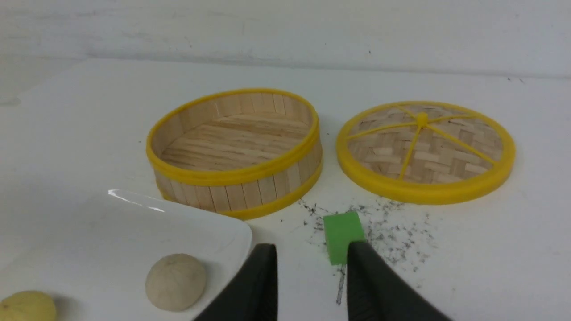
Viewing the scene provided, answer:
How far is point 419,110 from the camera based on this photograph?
0.56 meters

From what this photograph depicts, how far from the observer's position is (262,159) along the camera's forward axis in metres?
0.51

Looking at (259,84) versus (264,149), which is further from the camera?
(259,84)

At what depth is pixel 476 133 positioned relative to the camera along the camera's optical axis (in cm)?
50.8

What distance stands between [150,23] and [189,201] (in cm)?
62.8

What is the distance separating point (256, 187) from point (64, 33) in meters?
0.89

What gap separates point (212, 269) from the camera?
399 mm

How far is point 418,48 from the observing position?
72.7 cm

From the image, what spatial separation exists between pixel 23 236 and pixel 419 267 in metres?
0.46

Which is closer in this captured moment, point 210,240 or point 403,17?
point 210,240

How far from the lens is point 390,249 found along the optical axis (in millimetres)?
404

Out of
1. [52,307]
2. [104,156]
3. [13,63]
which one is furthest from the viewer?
[13,63]

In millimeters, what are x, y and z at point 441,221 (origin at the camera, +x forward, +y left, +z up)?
(428, -155, -57)

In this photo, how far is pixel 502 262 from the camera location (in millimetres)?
377

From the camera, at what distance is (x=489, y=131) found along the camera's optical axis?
517mm

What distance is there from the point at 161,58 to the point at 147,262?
0.68 m

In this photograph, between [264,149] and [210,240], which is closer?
[210,240]

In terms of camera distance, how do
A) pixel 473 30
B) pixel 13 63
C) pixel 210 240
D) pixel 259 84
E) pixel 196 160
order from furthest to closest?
pixel 13 63, pixel 259 84, pixel 473 30, pixel 196 160, pixel 210 240

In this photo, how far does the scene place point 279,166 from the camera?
44.4 cm

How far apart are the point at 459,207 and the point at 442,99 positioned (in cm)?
26.4

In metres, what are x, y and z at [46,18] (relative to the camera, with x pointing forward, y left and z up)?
(1.038, 0.634, 0.383)

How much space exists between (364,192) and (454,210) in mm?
101

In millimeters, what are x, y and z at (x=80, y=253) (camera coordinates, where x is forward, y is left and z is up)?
(442, 232, -92)
